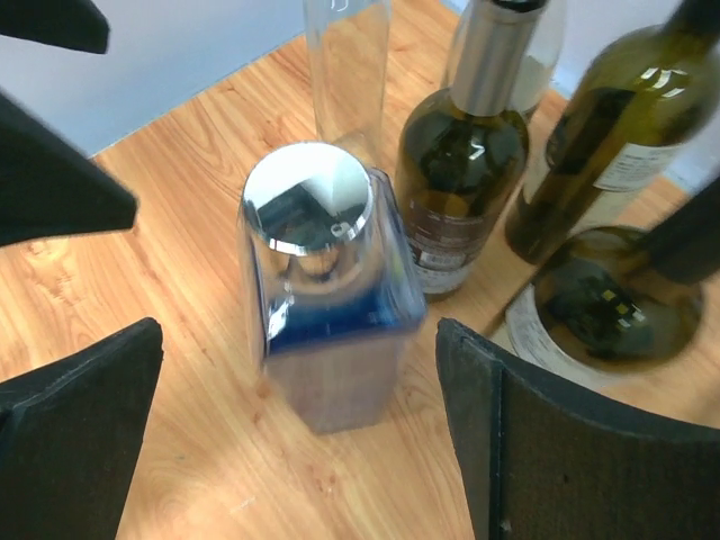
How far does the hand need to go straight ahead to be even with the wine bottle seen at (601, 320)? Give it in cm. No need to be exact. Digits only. 4
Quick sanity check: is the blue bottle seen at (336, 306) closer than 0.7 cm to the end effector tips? No
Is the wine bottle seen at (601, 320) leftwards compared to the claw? No
